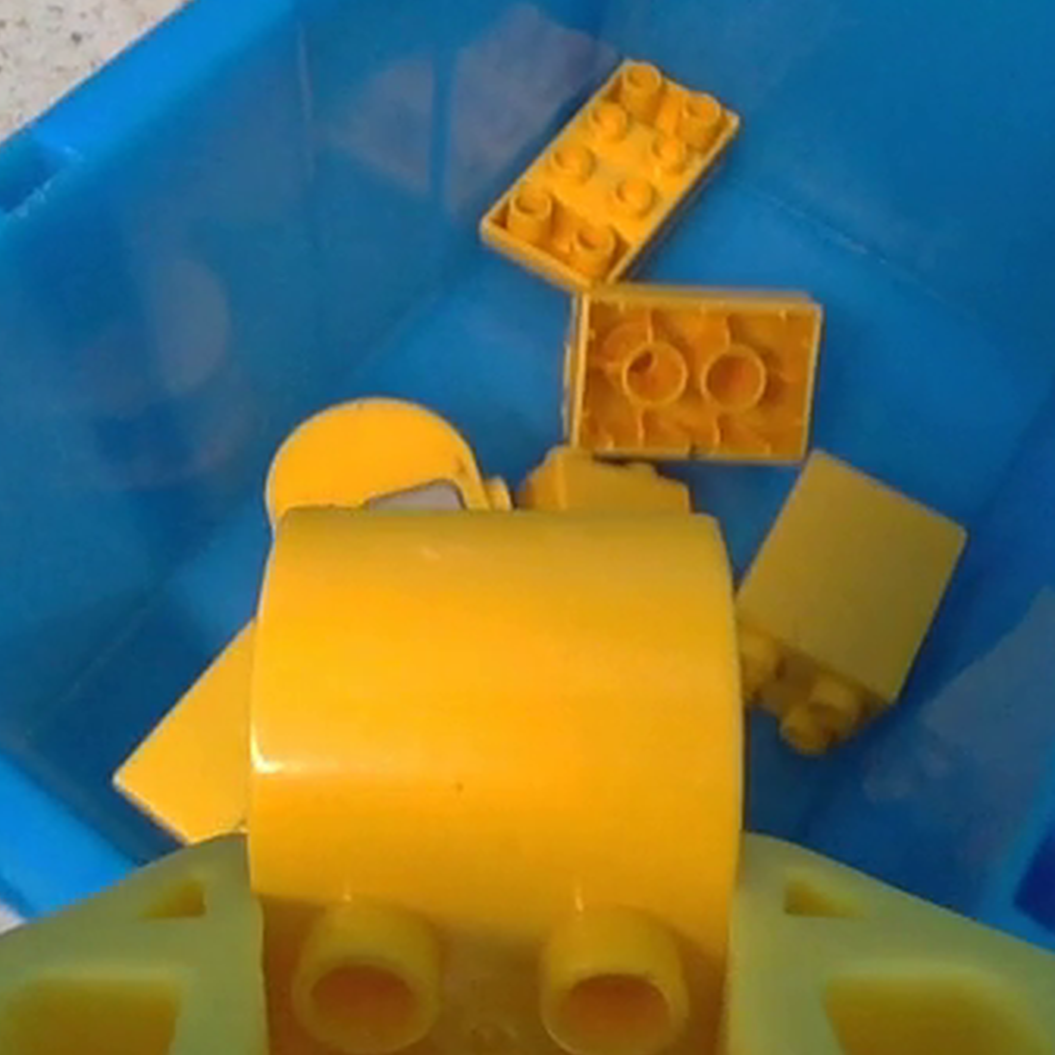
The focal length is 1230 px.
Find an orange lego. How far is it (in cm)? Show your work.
Pixel: (577, 220)
Endpoints: (559, 134), (663, 224)
Size in pixels = sqrt((663 - 559)**2 + (224 - 134)**2) = 138 px
True size ~ 3.2 cm
Depth = focal length * true size / size in pixels = 1230 * 3.2 / 138 = 28.5 cm
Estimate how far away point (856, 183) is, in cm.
28.1
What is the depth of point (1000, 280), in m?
0.273
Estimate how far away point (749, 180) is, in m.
0.299
